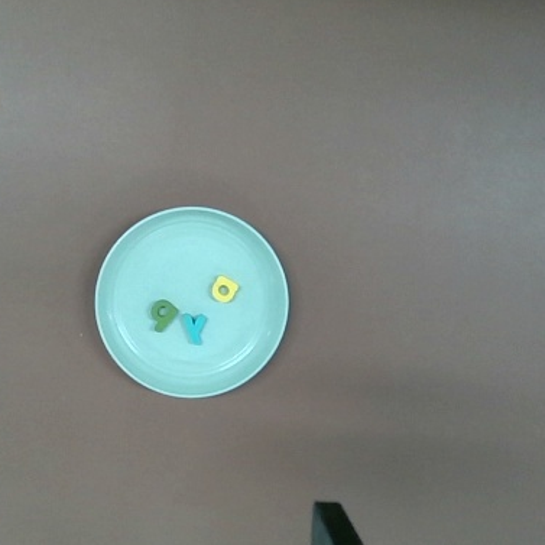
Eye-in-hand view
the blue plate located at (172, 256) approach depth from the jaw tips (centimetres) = 43
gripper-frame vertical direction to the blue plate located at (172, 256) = up
